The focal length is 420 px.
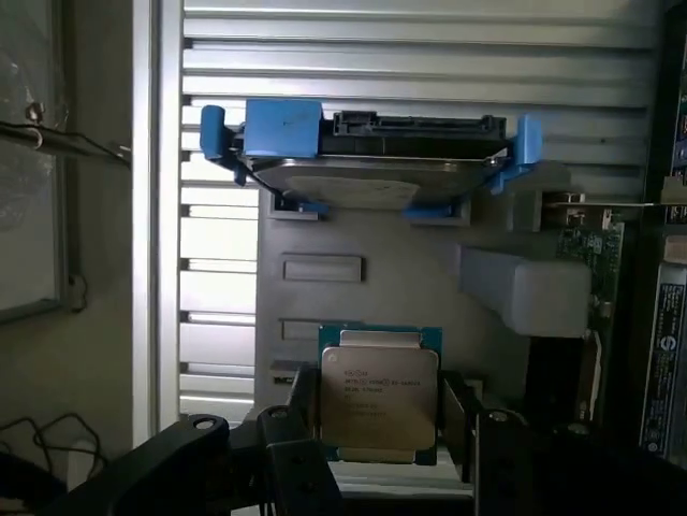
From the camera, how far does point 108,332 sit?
118.1 centimetres

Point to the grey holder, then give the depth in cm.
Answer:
[408, 281], 29.9 cm

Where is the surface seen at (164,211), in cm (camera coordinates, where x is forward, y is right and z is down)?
(31.4, -13.3, -3.9)

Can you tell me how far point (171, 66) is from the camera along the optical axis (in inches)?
12.00

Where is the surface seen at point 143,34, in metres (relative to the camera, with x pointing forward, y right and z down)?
(0.302, -0.144, -0.165)

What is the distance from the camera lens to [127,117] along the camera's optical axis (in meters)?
1.117

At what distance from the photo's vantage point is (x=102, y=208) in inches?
45.34

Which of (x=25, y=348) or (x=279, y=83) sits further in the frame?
(x=25, y=348)

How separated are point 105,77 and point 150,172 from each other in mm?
1030

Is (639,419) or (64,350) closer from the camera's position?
(639,419)

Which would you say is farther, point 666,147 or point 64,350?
point 64,350

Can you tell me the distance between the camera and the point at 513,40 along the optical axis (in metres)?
0.292

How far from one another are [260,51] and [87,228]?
3.529 ft

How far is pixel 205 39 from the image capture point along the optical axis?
30.4cm

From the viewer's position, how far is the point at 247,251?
31.1 centimetres

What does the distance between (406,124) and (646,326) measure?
24.6 cm

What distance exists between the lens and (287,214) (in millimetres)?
267

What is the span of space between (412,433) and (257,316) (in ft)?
0.619
